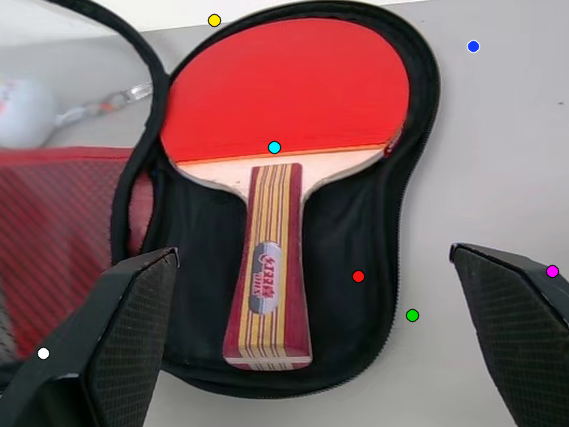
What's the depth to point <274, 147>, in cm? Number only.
23.2

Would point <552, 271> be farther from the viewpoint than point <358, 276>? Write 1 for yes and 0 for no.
0

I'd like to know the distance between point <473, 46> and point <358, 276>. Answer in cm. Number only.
19.0

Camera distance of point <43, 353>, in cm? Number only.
6.0

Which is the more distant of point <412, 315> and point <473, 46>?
point <473, 46>

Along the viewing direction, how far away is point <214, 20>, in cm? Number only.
34.0

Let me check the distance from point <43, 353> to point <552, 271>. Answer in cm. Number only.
8.7

